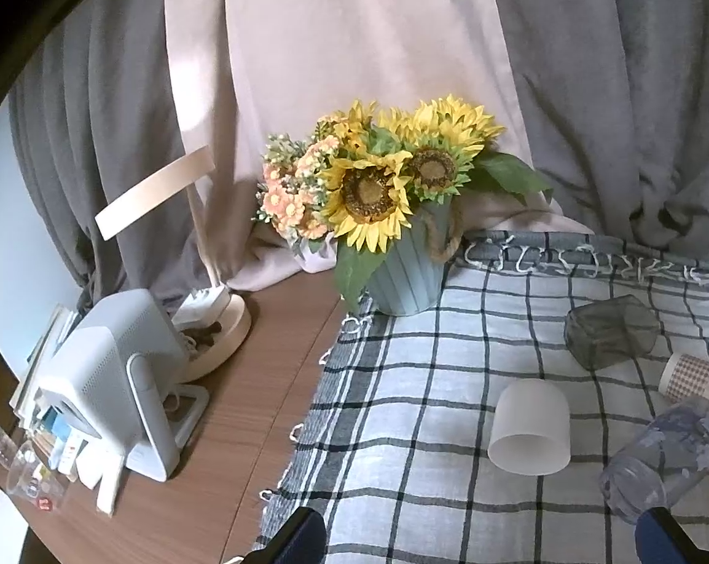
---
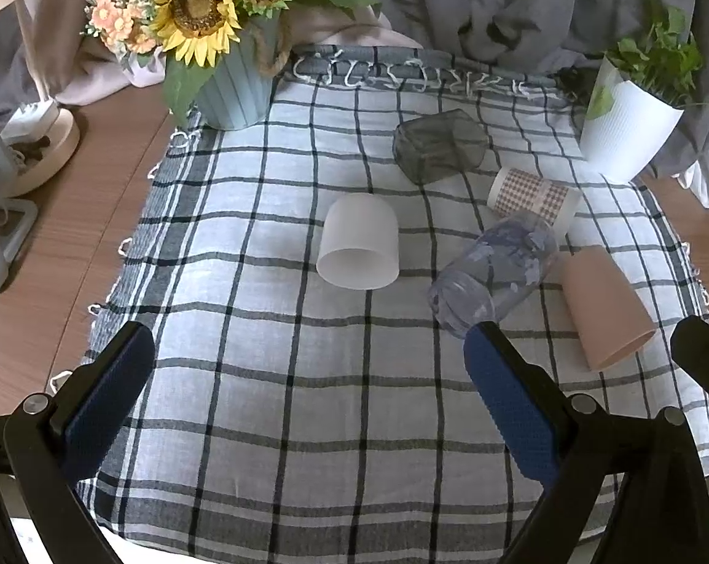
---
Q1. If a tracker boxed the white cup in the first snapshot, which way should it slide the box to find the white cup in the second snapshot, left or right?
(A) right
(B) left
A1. B

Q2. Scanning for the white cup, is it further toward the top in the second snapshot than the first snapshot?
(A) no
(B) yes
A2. B

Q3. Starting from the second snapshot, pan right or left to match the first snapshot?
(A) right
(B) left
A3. B

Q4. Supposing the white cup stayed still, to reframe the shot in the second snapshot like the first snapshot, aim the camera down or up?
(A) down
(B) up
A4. B

